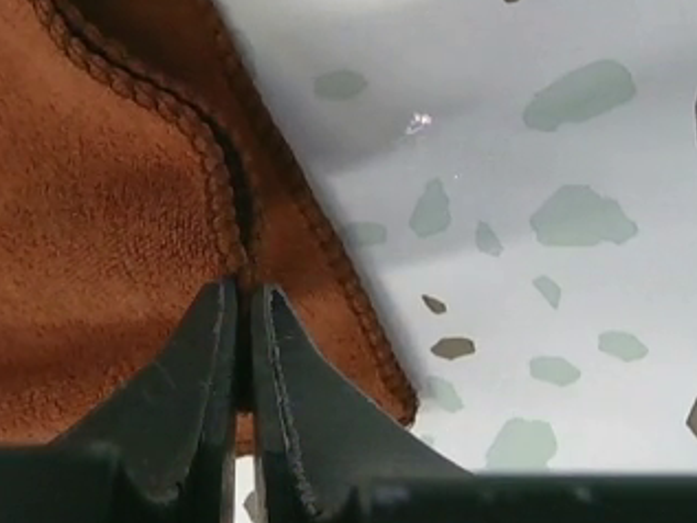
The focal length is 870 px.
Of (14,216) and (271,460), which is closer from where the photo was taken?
(271,460)

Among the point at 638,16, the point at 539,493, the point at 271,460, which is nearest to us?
the point at 539,493

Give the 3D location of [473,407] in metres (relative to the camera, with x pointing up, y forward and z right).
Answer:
(-0.035, 0.215, 0.029)

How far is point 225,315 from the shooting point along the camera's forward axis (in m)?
0.12

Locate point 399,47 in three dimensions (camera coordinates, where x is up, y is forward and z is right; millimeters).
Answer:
(43, 171, 10)

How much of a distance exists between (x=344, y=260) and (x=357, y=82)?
0.04m

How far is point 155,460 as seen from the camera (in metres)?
0.08

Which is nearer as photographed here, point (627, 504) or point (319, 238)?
point (627, 504)

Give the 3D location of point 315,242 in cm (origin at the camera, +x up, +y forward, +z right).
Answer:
(0.4, 19.4, -0.8)

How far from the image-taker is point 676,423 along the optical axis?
0.20 meters

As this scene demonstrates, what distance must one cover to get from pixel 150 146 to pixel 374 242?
5.5 cm

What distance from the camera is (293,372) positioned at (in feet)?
0.34

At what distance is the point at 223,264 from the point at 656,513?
0.14 m

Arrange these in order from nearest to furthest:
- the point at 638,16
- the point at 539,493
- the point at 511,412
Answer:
the point at 539,493 < the point at 638,16 < the point at 511,412

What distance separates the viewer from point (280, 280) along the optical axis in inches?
7.84

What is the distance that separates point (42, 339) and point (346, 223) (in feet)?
0.27

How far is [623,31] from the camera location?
0.522ft

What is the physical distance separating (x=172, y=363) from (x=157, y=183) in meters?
0.09

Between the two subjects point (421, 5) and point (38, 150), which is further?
point (38, 150)

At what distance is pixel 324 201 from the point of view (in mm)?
196

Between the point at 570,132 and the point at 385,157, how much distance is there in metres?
0.04

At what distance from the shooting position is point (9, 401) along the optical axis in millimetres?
213

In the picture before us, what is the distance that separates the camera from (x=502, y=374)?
8.18 inches
